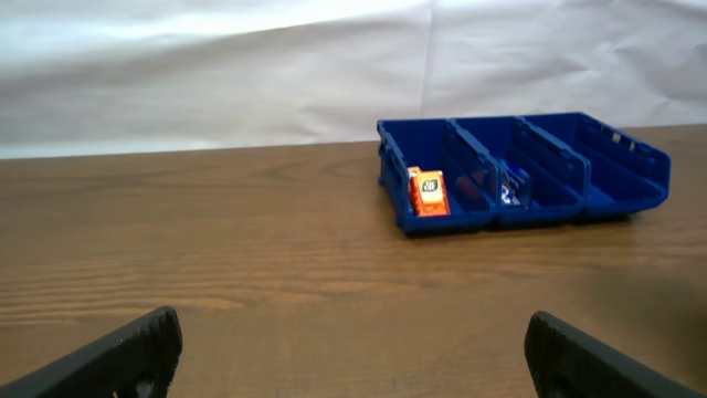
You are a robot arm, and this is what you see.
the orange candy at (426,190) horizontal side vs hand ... right
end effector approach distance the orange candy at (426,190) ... 29.7 cm
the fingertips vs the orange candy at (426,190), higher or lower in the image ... lower
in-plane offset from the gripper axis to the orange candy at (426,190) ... right: 7.1 cm, down: 9.5 cm
